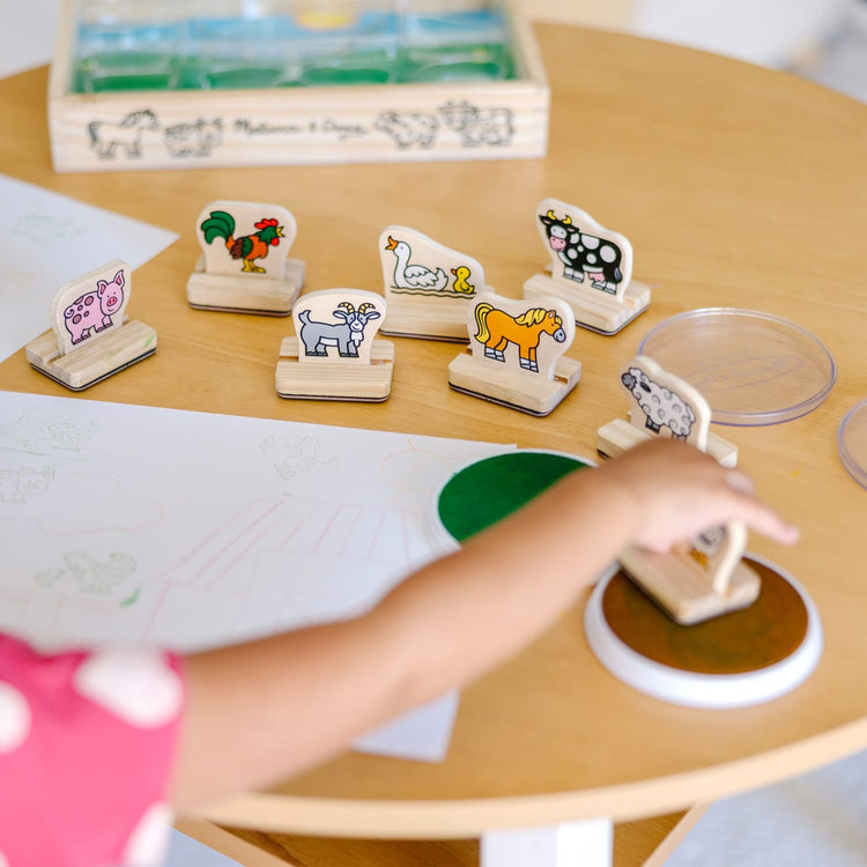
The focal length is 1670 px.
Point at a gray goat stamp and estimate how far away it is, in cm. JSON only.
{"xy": [336, 331], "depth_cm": 70.0}
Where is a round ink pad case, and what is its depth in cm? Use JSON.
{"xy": [745, 363], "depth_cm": 72.3}
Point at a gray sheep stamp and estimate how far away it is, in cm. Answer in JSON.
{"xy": [661, 414], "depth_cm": 64.5}
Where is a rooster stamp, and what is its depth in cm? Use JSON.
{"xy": [245, 259], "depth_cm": 75.8}
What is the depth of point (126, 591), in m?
0.611
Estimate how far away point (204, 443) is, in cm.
67.6
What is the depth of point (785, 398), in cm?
69.7
